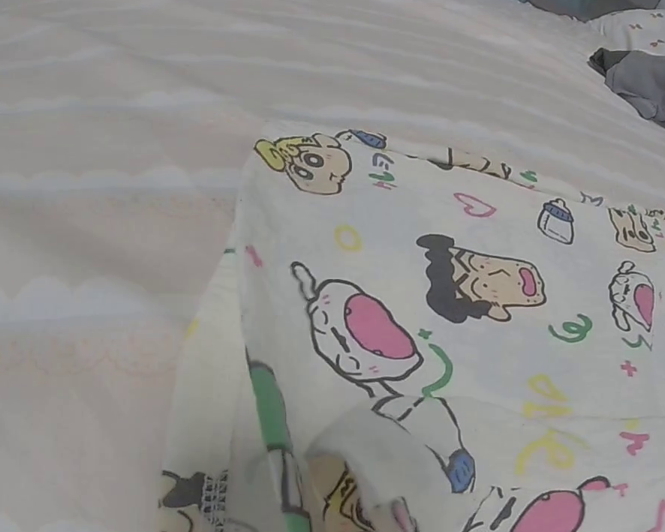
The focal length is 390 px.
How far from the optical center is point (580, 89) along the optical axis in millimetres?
429

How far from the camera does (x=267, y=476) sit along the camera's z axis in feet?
0.30

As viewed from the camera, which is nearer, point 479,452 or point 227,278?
point 479,452

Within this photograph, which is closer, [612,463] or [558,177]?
[612,463]

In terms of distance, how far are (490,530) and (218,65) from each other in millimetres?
306

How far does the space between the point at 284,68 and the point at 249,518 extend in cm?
27.8

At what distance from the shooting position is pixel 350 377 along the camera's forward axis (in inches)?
4.45

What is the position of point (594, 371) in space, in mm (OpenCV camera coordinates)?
(100, 38, 123)

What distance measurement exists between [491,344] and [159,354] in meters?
0.11

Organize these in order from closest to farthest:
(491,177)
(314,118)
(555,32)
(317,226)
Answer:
(317,226)
(491,177)
(314,118)
(555,32)

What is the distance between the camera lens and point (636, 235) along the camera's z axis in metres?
0.20

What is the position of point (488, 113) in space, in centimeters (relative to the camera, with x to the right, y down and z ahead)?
(11.2, -12.0, 27.7)

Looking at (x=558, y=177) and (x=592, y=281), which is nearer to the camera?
(x=592, y=281)

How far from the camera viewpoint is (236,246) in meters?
0.15

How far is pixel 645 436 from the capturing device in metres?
0.09

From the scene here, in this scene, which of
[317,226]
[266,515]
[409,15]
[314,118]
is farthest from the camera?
[409,15]

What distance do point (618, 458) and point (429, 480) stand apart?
0.07m

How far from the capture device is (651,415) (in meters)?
0.11

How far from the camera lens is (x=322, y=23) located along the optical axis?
37.1cm

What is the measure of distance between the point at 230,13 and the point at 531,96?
0.30 m

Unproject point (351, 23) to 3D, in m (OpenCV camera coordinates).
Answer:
(0.009, -0.252, 0.387)

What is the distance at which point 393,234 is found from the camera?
0.16m

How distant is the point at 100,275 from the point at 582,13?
1.77m
